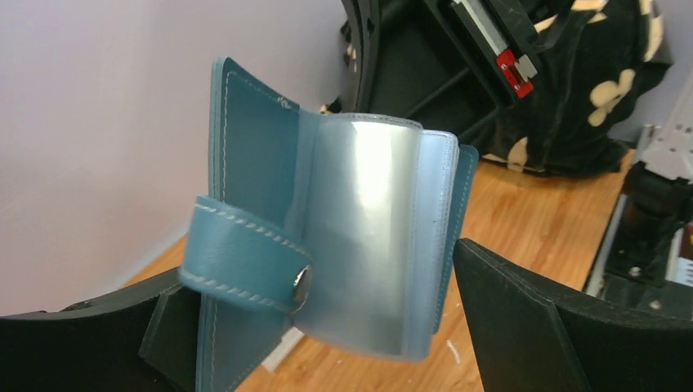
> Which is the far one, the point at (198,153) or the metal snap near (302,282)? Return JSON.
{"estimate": "point at (198,153)"}
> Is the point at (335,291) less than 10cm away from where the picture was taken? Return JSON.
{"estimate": false}
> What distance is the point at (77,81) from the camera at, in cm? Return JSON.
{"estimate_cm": 55.9}
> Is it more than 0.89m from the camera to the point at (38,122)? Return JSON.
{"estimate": false}
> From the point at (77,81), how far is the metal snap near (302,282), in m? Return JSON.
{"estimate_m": 0.663}
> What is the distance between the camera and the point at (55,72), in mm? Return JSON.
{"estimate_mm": 536}
